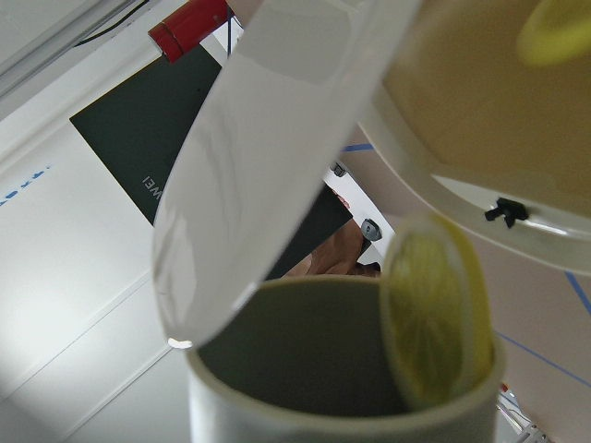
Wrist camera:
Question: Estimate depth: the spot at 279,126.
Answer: Approximately 11.0 cm

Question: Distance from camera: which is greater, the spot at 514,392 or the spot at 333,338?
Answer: The spot at 514,392

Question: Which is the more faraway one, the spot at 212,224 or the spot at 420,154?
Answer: The spot at 420,154

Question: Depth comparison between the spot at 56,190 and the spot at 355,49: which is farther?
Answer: The spot at 56,190

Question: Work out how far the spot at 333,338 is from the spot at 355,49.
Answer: Approximately 10.0 cm

